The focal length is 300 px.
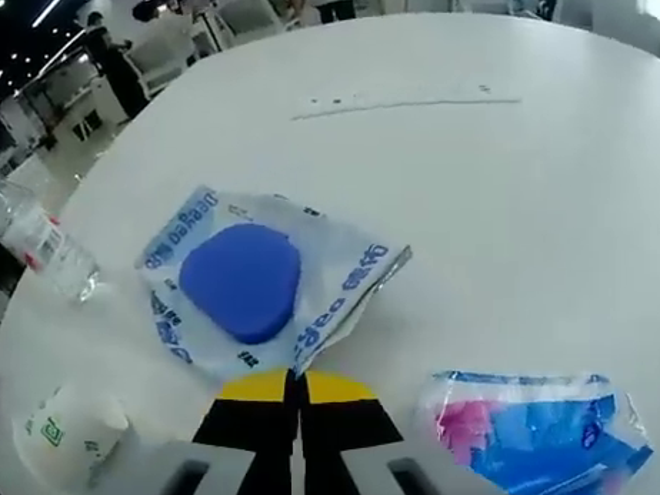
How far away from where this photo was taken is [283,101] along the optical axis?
392 millimetres

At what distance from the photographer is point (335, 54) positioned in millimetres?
484

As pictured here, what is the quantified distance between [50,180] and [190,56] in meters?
1.834

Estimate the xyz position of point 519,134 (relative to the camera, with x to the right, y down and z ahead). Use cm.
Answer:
(20.0, -11.3, 25.4)

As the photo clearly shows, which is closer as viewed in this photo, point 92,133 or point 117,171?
point 117,171

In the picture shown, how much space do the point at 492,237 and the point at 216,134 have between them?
14.27 inches

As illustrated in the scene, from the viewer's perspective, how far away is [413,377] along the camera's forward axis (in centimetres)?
15.3

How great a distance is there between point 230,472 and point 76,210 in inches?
20.81

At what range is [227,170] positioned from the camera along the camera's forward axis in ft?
1.026

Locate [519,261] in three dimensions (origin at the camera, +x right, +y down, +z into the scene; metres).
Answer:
(0.131, 0.010, 0.178)

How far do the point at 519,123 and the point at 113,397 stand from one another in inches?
18.27

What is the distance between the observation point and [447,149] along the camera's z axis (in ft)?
0.851

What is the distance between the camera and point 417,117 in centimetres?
30.1

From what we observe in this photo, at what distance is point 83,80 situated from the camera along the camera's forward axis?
325.7 centimetres

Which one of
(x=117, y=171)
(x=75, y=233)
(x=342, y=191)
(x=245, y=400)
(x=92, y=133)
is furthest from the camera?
(x=92, y=133)

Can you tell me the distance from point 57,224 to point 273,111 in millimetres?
305

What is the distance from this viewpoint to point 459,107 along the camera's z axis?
11.79 inches

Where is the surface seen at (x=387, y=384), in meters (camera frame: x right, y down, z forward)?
(0.033, 0.076, 0.154)

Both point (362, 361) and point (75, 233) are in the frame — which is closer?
point (362, 361)

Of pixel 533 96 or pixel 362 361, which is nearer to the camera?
pixel 362 361

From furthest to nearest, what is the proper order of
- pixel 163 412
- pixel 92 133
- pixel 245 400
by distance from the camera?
pixel 92 133
pixel 163 412
pixel 245 400

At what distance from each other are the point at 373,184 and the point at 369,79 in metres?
0.232

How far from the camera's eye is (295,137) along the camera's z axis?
322 millimetres
